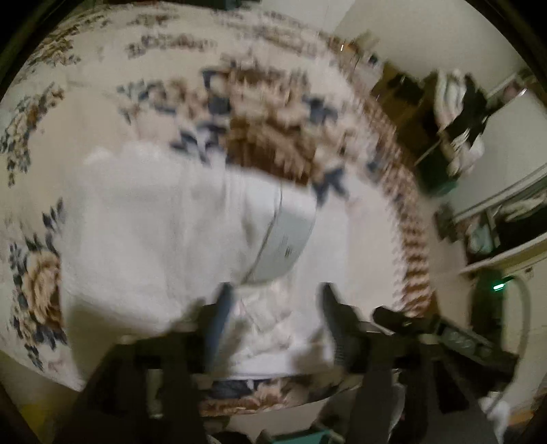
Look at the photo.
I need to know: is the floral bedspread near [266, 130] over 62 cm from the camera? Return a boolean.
false
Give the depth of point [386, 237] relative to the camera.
~32.9 cm
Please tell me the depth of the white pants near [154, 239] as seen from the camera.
~19.2 cm
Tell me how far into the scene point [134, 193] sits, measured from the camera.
~19.0 cm
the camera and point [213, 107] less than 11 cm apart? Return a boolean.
false
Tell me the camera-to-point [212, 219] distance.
~21.6 cm
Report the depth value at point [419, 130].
~136.6 cm
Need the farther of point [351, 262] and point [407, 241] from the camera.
point [407, 241]
